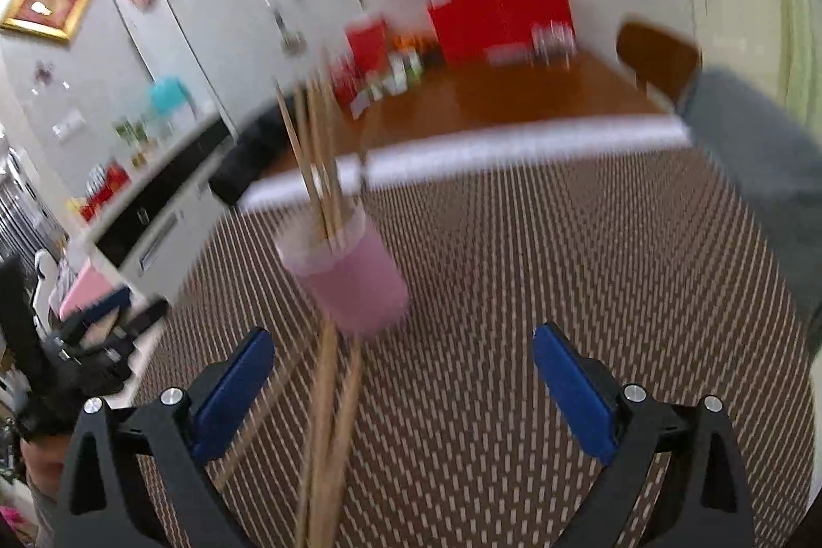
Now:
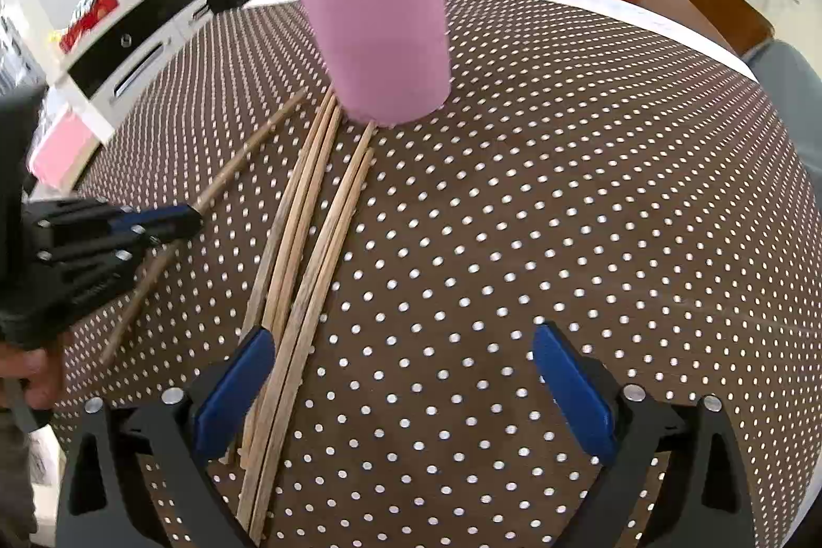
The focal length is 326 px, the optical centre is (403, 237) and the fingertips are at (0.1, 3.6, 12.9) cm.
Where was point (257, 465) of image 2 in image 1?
[323, 547]
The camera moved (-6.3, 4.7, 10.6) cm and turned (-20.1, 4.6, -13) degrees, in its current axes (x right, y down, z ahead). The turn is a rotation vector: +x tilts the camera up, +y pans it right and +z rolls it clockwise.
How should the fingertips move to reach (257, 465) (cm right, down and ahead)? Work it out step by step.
Same point in image 1: (323, 547)
Lens distortion: too large to triangulate
Estimated depth ≈ 10.9 cm
Right of the camera ≈ -6.6 cm
Down from the camera ≈ 10.3 cm
From the fingertips = (right, down, depth) - fingertips = (-6.6, 10.3, 10.9) - (0.1, 3.6, 12.9) = (-6.7, 6.7, -2.0) cm
Between the fingers? no
